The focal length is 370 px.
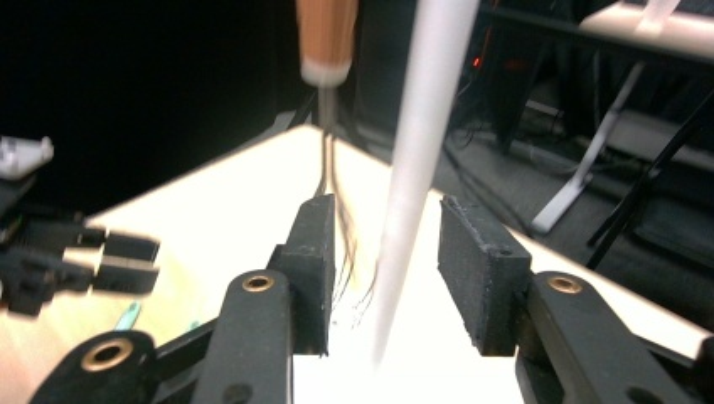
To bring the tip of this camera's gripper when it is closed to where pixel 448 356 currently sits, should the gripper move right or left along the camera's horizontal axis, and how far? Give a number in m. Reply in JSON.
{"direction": "right", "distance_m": 0.079}

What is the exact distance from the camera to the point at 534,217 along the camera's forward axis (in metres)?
1.467

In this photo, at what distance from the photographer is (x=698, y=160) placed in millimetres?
1037

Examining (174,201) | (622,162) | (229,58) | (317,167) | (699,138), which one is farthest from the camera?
(622,162)

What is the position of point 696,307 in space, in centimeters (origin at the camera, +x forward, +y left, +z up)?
(118.4, -110.6, -34.4)

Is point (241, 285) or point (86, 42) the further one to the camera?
point (86, 42)

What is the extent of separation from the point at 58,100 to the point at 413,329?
1172mm

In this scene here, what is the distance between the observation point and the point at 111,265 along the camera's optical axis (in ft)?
0.850

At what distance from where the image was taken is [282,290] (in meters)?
0.064

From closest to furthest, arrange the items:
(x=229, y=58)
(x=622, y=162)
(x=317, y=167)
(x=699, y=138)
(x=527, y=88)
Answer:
(x=317, y=167)
(x=699, y=138)
(x=229, y=58)
(x=527, y=88)
(x=622, y=162)

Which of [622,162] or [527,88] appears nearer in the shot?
[527,88]

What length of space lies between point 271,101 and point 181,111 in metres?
0.436

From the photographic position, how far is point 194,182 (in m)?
0.552

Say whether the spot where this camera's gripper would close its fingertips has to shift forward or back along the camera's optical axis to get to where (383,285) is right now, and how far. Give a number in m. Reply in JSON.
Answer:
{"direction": "forward", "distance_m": 0.091}

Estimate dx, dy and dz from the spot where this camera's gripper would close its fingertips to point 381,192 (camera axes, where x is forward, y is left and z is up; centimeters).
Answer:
(43.8, -2.9, 2.0)

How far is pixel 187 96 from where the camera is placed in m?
1.311

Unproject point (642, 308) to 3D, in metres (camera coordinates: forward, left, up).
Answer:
(0.413, -0.325, -0.122)

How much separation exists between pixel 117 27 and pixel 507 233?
130.3cm

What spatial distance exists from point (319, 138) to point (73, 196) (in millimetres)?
978

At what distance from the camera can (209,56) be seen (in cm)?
130.5

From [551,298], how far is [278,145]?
24.15 inches

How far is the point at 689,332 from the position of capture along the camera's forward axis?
39.2 cm

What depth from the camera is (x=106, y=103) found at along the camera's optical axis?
111.1 centimetres

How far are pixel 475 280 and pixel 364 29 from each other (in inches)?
70.65

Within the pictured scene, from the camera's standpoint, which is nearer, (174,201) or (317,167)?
(174,201)

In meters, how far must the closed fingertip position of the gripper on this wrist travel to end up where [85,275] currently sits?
0.235

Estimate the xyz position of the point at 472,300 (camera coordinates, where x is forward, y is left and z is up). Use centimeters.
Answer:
(7.9, -2.5, -2.2)
